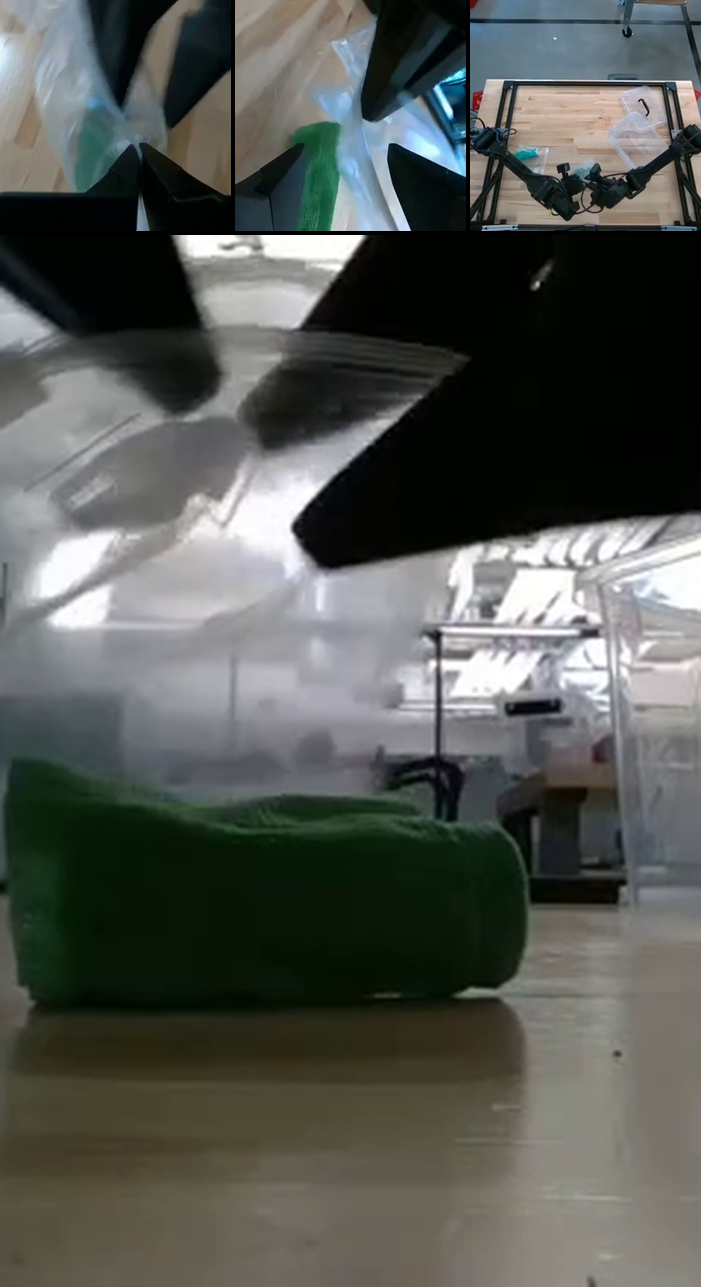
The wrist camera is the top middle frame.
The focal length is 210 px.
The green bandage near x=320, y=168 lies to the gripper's left.
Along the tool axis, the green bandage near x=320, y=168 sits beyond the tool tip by 5.8 centimetres.
